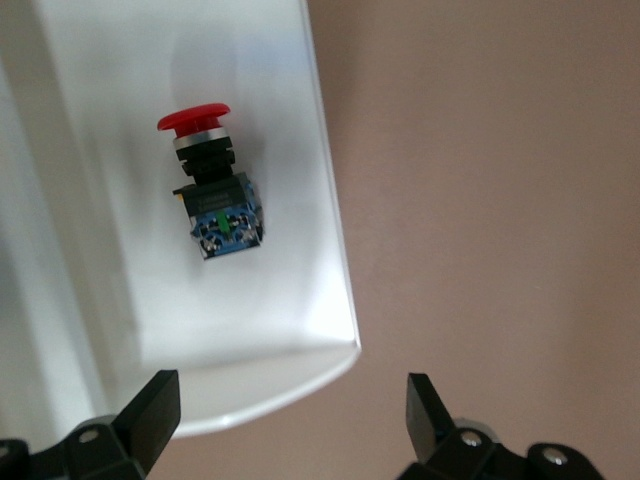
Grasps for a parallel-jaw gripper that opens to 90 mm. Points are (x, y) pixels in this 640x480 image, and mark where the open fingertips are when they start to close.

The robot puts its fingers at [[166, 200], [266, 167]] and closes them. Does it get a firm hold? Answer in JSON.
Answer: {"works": true}

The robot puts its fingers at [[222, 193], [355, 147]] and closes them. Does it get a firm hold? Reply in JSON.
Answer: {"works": false, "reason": "finger_hits_object"}

